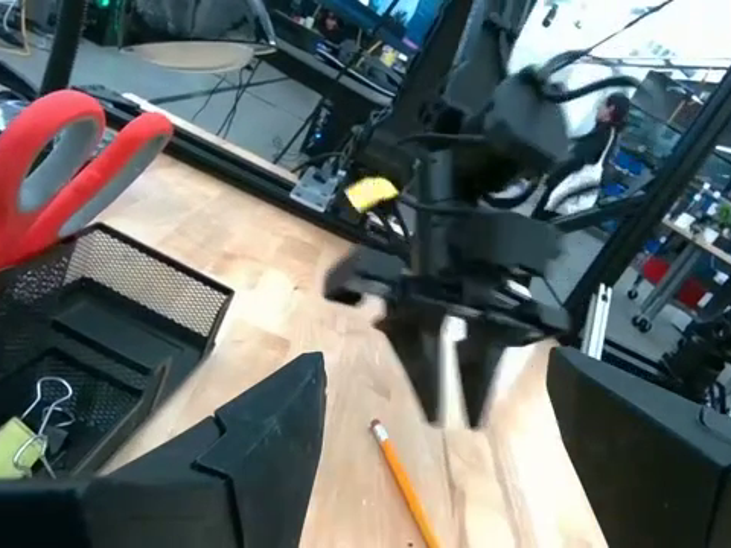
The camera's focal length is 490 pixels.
> Depth to the point at column 82, row 439, please. Report lengths in inches. Leave out the unit.
9.2
> Depth estimate for the point at column 17, row 191, please. Report lengths in inches. Leave out the unit.
6.2
> Where along the depth axis is the point at column 466, row 184, counting from the camera (inches)? Leave out the unit.
14.1
> Compared to the point at column 670, row 189, how much farther from the lens is the point at column 26, row 60 (inches)? Leave out the unit.
95.0
> From the camera, how far is the point at column 623, row 509 (inches)? Leave out the unit.
3.0
> Tell me the distance from the viewpoint to the point at column 267, row 437. Report lengths in inches. Leave out the unit.
2.8
> Distance, the point at column 26, row 60 to the point at column 623, row 509 (inches)? Leave out the unit.
150.7
> Report the point-to-point distance between the point at column 670, row 189 and the point at column 82, row 439. Report lengths in inches. Leave out the unit.
26.4
